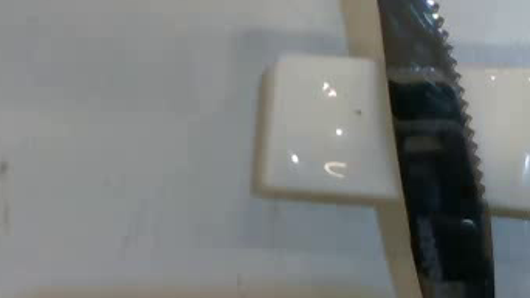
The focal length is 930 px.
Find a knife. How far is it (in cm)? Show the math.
Pixel: (431, 123)
Edges: (403, 186), (480, 174)
Size in the image = √((480 - 403)² + (186 - 174)²) = 78 px
Physical size ≈ 1.6 cm
Distance = focal length × physical size / size in the image = 930 × 1.6 / 78 = 19.1 cm
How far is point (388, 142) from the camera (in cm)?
20.4
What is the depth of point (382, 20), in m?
0.205
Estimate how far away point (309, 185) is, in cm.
20.7
